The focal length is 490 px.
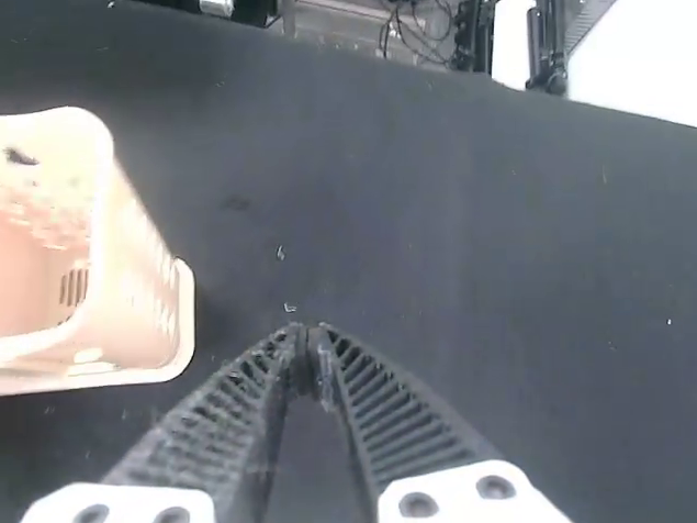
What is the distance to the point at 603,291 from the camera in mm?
331

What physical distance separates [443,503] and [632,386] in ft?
0.98

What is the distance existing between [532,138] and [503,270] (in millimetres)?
103

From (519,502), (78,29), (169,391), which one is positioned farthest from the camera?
(78,29)

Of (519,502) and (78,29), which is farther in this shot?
(78,29)

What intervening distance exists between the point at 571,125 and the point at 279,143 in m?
0.21

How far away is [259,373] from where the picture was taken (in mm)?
109

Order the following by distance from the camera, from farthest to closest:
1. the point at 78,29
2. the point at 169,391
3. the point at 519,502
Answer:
1. the point at 78,29
2. the point at 169,391
3. the point at 519,502

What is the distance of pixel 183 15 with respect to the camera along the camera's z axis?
13.57 inches

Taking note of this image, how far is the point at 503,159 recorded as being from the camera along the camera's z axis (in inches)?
13.66

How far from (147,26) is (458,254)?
0.26 meters

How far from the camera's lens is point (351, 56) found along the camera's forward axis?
0.35 m

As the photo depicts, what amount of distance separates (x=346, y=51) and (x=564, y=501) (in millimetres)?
326

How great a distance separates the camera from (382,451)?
0.09 metres

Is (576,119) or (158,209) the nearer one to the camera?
(158,209)

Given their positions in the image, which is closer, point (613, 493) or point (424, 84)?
point (613, 493)

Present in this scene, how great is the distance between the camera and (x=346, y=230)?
319 millimetres

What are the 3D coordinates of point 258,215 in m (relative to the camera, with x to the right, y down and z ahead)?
(-0.057, -0.029, 0.315)

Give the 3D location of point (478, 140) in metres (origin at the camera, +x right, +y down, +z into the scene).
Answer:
(0.092, -0.086, 0.349)

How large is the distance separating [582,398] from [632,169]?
172 millimetres

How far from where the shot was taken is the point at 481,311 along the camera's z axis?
316mm

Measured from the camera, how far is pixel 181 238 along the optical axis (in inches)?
12.00

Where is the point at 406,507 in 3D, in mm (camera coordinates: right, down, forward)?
(9, 37, 76)
